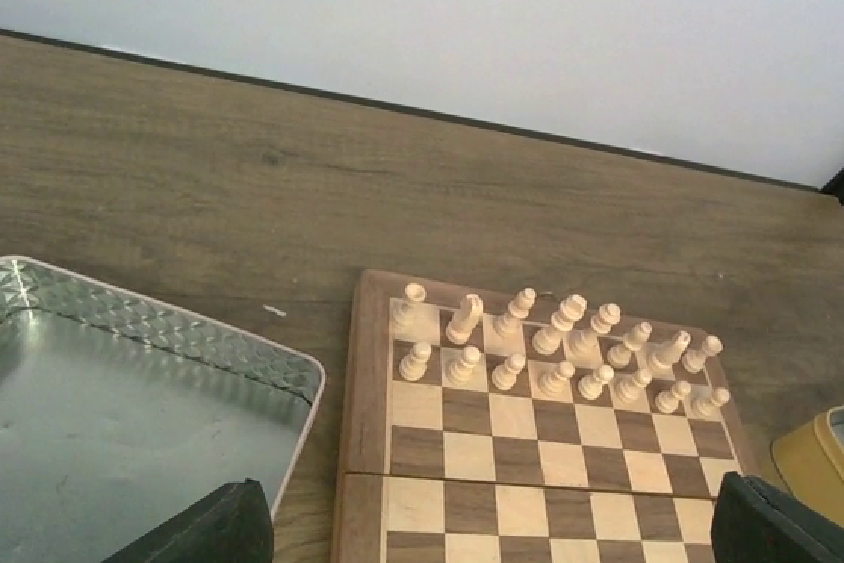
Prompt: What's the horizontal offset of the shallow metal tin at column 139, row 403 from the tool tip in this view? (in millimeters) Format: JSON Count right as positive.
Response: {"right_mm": -188}

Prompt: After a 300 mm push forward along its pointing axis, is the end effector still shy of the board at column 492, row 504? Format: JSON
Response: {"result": false}

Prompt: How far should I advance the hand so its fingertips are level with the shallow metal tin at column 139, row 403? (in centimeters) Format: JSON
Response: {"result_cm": 19.0}

